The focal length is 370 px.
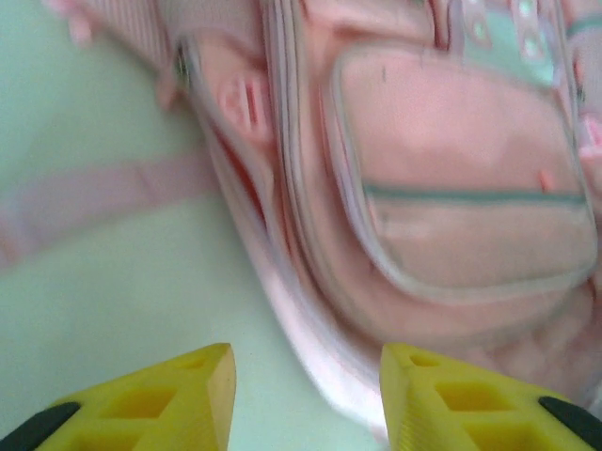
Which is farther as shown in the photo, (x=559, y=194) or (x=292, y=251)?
(x=559, y=194)

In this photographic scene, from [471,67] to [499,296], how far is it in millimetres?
147

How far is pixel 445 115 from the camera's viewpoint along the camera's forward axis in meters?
0.220

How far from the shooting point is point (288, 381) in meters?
0.210

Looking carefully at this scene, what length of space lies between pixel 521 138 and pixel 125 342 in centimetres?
27.2

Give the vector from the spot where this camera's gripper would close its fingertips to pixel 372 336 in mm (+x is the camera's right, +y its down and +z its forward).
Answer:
(32, 19, 82)

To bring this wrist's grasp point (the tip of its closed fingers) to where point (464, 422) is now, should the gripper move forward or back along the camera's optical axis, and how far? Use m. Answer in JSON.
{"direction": "back", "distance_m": 0.036}

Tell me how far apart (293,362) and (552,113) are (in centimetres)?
26.9

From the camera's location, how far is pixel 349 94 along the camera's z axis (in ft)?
0.636

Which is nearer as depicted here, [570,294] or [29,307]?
[29,307]

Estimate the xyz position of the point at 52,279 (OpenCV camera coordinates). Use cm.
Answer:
(-11.3, 2.5, 16.5)

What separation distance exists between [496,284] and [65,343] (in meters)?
0.223

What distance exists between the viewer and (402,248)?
187 millimetres

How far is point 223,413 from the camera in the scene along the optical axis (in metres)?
0.084

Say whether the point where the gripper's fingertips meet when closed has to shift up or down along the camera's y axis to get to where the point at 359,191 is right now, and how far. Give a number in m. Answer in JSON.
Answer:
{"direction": "up", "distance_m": 0.051}

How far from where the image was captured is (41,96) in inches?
6.83

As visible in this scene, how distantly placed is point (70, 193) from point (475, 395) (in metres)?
0.180

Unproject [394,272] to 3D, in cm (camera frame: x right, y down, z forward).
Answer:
(4.5, 2.4, 18.1)

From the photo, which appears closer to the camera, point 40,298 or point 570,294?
point 40,298

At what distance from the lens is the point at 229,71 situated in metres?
0.170

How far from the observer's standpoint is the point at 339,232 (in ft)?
0.591

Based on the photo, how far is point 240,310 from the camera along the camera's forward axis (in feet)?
0.667

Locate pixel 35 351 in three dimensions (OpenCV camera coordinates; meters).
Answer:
(-0.116, 0.056, 0.159)

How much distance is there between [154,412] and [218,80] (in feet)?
0.461

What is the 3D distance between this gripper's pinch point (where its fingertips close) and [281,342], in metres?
0.124
